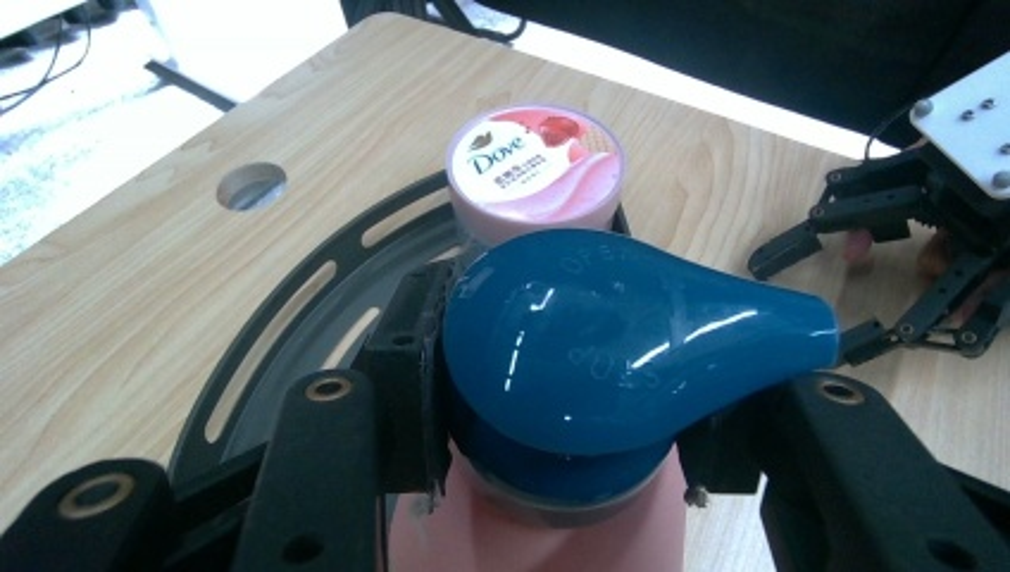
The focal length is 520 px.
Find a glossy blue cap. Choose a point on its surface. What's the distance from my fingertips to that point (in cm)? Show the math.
Where the fingertips would meet: at (552, 316), depth ≈ 11.2 cm
Glossy blue cap: at (620, 346), depth ≈ 7.4 cm
Forward = object depth - fingertip depth = 7.4 - 11.2 = -3.8 cm
Right of the fingertips ≈ 0.6 cm
Down from the fingertips ≈ 0.2 cm
Total distance = sqrt(forward^2 + right^2 + down^2) = sqrt((-3.8)^2 + 0.6^2 + 0.2^2) = 3.9 cm
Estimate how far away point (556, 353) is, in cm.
7.4
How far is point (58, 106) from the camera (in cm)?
142.5
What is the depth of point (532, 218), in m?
0.25
